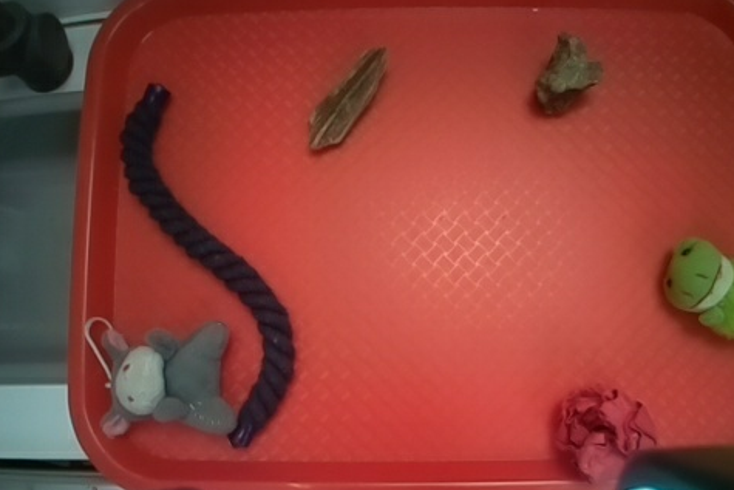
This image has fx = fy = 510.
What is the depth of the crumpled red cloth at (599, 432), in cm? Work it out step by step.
Real size ≈ 4.7 cm
Edges: (571, 460), (634, 399)
Size in pixels = √((634 − 571)² + (460 − 399)²) = 88 px
Depth = focal length × real size / size in pixels = 510 × 4.7 / 88 = 27.2 cm
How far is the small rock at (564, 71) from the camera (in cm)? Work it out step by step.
Real size ≈ 3.5 cm
Edges: (536, 97), (586, 52)
Size in pixels = √((586 − 536)² + (97 − 52)²) = 67 px
Depth = focal length × real size / size in pixels = 510 × 3.5 / 67 = 26.6 cm
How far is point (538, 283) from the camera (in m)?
0.286
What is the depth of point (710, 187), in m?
0.292
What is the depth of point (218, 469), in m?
0.270
